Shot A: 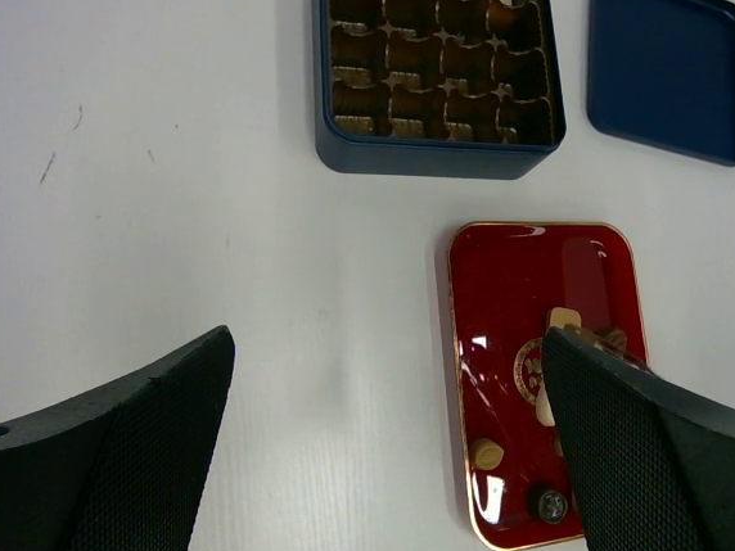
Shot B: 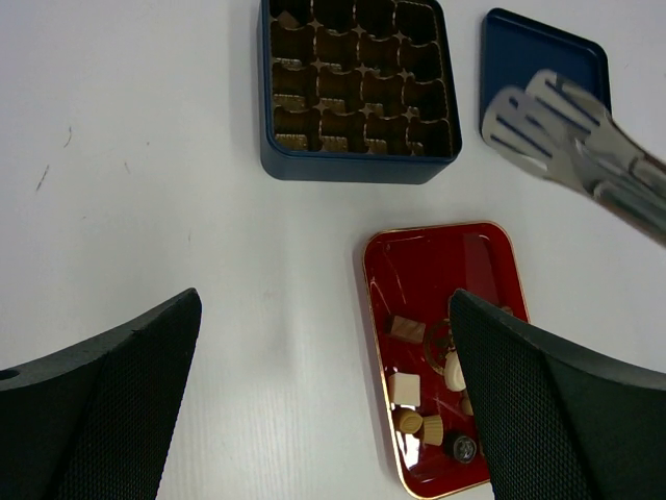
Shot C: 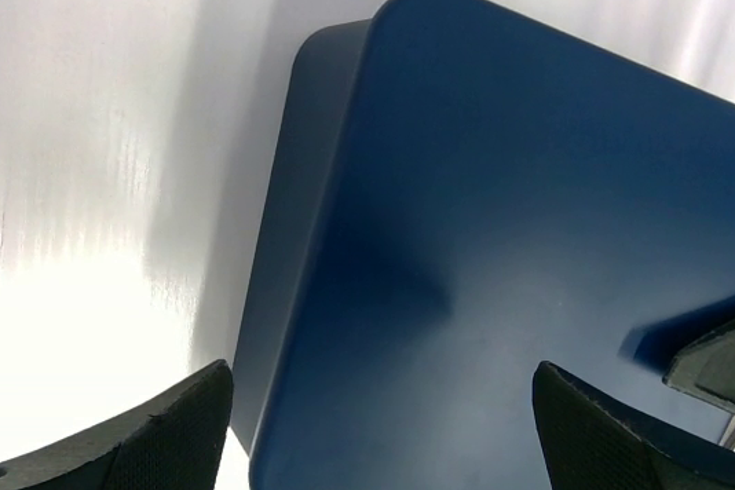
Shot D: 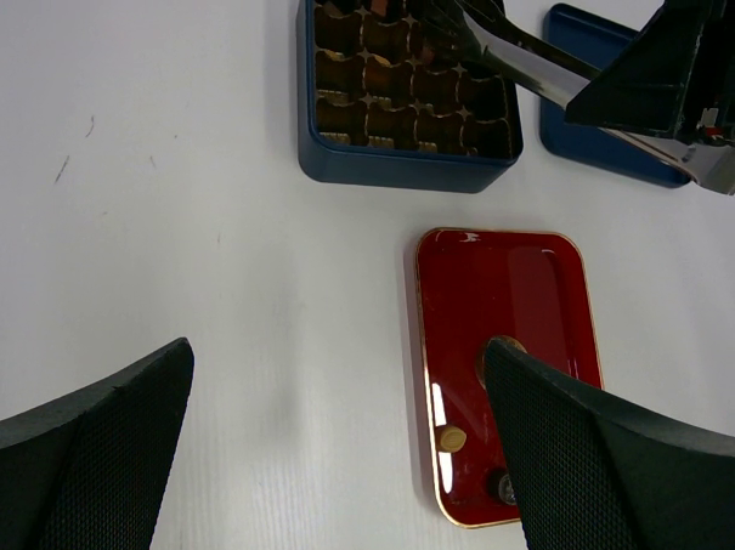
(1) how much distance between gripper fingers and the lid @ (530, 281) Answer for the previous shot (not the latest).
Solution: About 58 mm.
